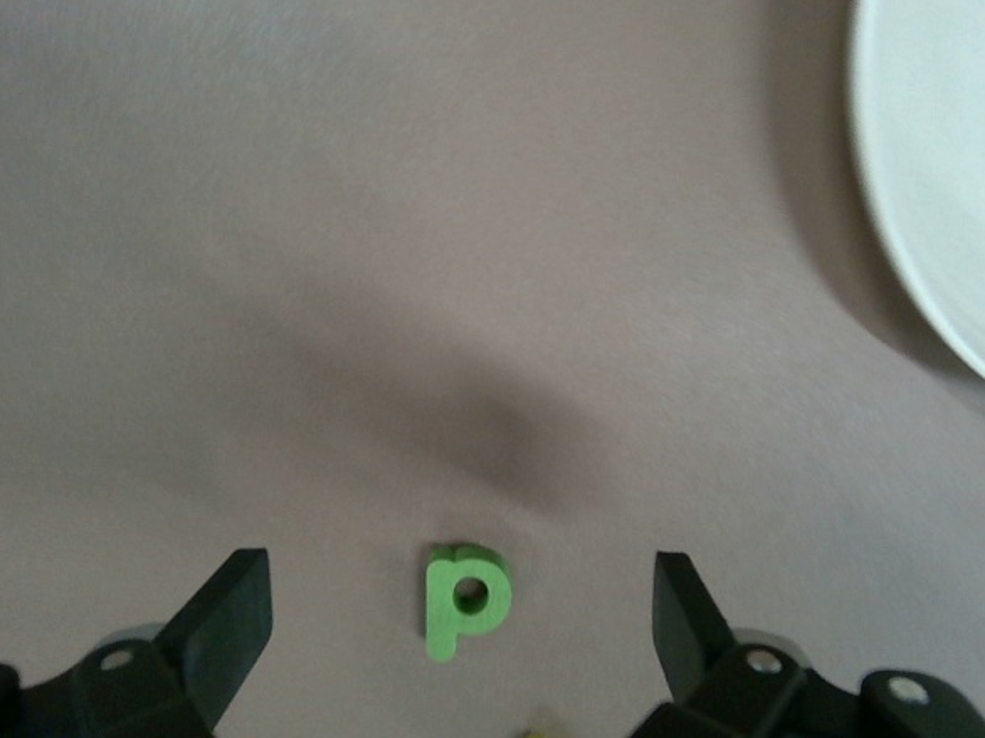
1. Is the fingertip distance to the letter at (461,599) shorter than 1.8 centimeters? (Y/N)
N
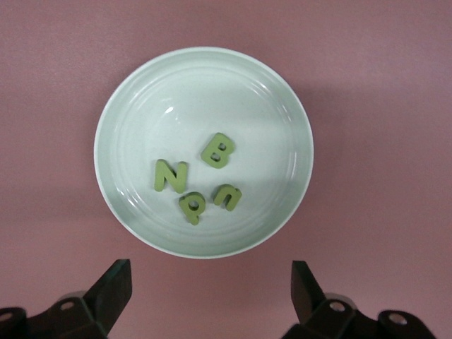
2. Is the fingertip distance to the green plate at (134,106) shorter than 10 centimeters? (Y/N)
N
